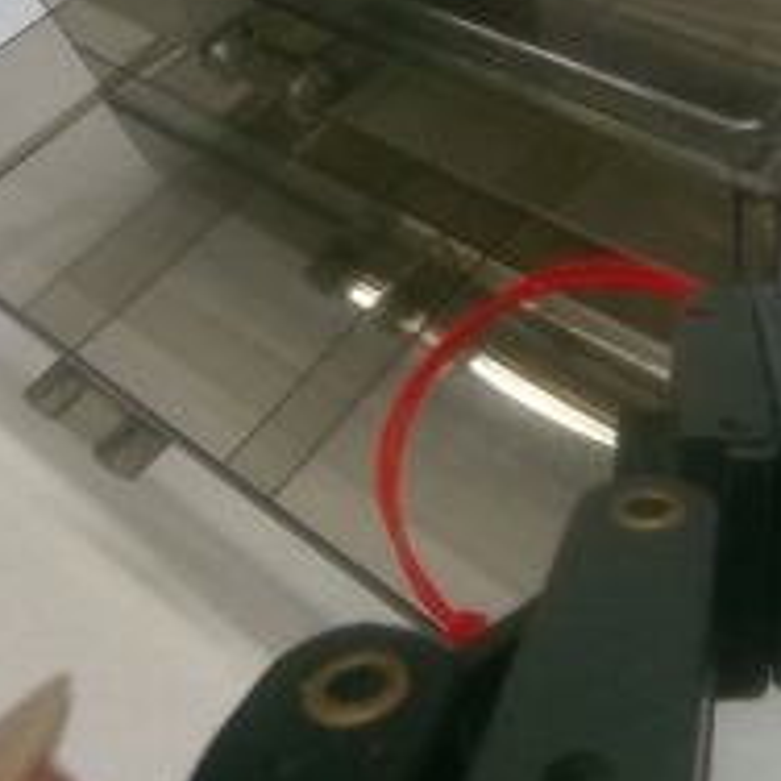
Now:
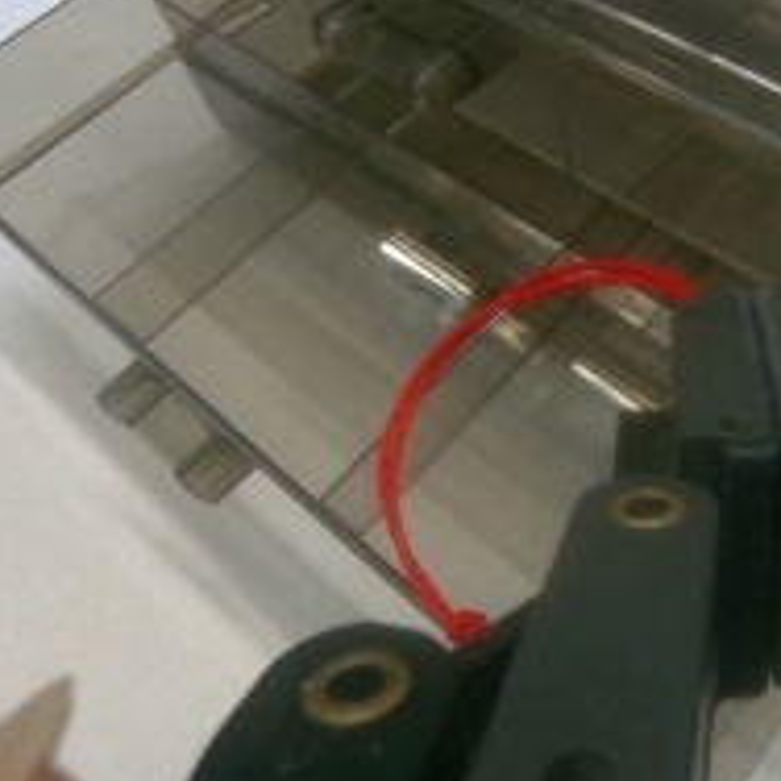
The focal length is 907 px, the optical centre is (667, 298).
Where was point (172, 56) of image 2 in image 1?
[96, 100]
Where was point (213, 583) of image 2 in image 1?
[149, 570]
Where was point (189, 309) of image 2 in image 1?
[112, 321]
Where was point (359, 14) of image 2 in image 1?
[241, 39]
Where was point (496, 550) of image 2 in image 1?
[407, 519]
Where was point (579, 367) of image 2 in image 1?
[482, 352]
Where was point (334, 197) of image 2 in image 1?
[255, 219]
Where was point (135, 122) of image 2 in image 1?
[63, 162]
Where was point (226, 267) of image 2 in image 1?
[156, 290]
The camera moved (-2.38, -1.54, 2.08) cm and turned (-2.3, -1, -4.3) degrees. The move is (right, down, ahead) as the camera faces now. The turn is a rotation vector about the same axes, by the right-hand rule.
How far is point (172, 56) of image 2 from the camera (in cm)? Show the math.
Match in image 1: (96, 100)
Lens distortion: small
Without the rotation = (96, 100) rotated by (2.3, 1, 4.3) degrees = (130, 22)
Parallax in x = 130 - 172 = -42 px
Pixels from centre = 130 - 667 = -537 px
Depth = (focal length * move right - pixels from centre * move ahead) / parallax = (907 * (-2.38) - (-537) * 2.08) / (-42) = (-2158.66 - (-1116.96)) / (-42) = -1041.7 / (-42) = 24.8 cm
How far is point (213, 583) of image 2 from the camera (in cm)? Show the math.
Match in image 1: (149, 570)
Lens distortion: small
Without the rotation = (149, 570) rotated by (2.3, 1, 4.3) degrees = (158, 490)
Parallax in y = 490 - 583 = -93 px
Pixels from centre = 490 - 298 = 192 px
Depth = (focal length * move down - pixels from centre * move ahead) / parallax = (907 * (-1.54) - 192 * 2.08) / (-93) = (-1396.78 - 399.36) / (-93) = -1796.14 / (-93) = 19.3 cm
